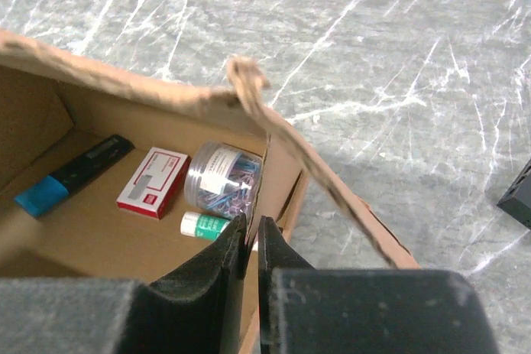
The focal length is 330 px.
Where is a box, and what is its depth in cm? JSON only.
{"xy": [156, 181], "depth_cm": 29.6}
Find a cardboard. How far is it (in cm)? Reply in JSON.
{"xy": [38, 101], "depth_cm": 29.5}
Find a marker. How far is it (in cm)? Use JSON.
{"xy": [68, 179], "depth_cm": 29.2}
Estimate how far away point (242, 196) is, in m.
0.26
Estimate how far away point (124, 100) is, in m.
0.29
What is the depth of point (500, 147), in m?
0.33
